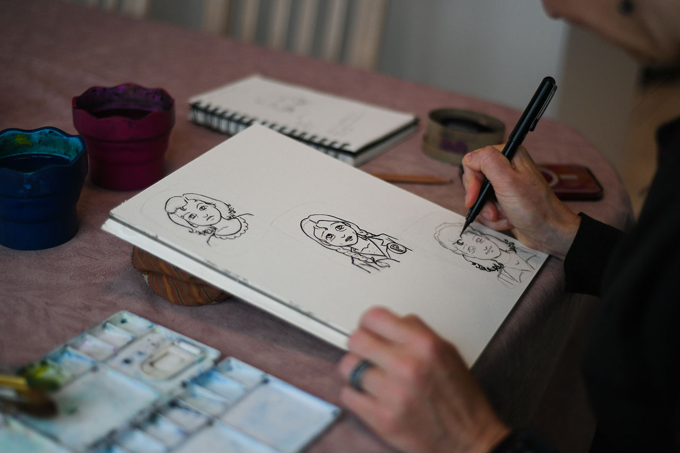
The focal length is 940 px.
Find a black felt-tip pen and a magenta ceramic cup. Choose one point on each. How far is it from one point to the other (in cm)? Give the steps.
Black felt-tip pen: pixel (516, 138), depth ≈ 71.1 cm
Magenta ceramic cup: pixel (125, 134), depth ≈ 70.6 cm
Difference in the image plane ≈ 29.5 cm
Depth difference = 71.1 - 70.6 = 0.5 cm
Distance = √(difference in the image plane² + depth difference²) = √(29.5² + 0.5²) = 29.5 cm
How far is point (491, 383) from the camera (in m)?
0.59
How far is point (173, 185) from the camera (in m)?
0.65
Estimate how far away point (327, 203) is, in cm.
67.4
